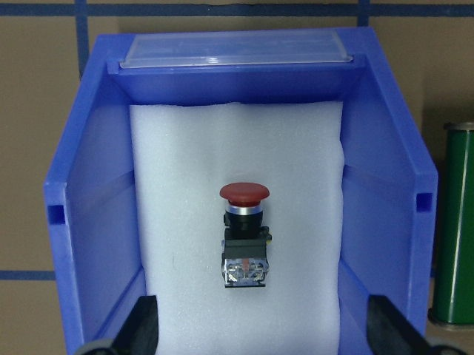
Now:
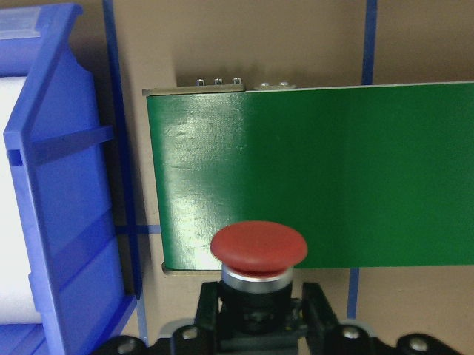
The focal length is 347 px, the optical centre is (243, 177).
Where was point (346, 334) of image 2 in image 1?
on the gripper
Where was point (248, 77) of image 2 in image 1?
out of view
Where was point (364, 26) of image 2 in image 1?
out of view
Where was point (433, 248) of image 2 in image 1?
out of view
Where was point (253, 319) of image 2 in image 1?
moved
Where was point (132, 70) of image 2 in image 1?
hidden
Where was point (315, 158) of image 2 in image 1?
out of view
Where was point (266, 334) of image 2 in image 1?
moved
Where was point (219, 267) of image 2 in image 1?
out of view
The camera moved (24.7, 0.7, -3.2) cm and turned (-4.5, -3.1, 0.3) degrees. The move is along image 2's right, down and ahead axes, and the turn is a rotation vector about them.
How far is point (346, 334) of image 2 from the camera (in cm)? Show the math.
In image 1: it moves with the camera, so can't triangulate
Depth ≈ 11.2 cm
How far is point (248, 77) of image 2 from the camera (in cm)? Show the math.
In image 1: out of view, so can't triangulate
Depth ≈ 33.2 cm
